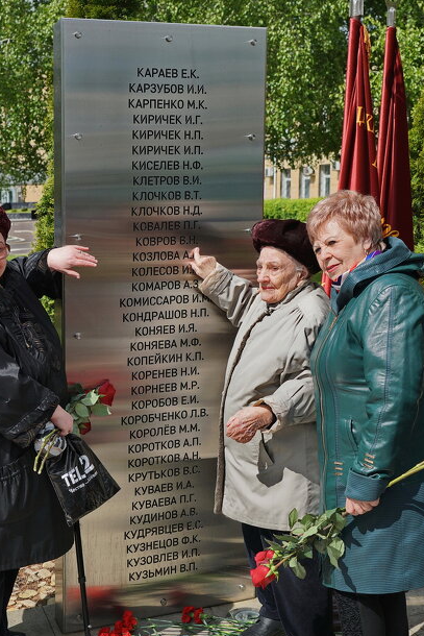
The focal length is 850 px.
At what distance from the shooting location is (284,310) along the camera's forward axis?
11.1ft

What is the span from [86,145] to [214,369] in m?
1.18

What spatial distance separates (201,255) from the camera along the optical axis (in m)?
3.82

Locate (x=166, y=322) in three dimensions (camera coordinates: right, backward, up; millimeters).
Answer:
(-206, -3801, -21)

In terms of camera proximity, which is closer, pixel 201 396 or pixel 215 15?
pixel 201 396

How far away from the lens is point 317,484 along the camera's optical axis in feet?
11.0

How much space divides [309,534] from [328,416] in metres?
0.40

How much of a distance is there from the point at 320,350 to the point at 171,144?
1285mm

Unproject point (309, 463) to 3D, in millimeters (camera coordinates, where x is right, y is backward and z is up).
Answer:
(388, -3353, -577)

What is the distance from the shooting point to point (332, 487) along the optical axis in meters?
2.85

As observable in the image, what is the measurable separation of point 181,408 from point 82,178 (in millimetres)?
1135

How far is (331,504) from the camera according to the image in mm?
2858

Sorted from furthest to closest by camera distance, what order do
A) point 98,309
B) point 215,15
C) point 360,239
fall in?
point 215,15 → point 98,309 → point 360,239

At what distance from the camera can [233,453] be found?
11.5 feet

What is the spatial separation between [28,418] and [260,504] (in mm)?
1026

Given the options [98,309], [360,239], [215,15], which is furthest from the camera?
[215,15]

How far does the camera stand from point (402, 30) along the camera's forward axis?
50.0ft

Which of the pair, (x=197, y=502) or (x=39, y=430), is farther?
(x=197, y=502)

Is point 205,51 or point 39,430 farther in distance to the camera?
point 205,51

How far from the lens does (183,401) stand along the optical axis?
3889 millimetres

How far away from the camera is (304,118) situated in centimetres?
1689

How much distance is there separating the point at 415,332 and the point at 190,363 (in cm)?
147

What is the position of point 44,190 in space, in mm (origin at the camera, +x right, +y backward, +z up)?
(-2172, -10946, 1652)
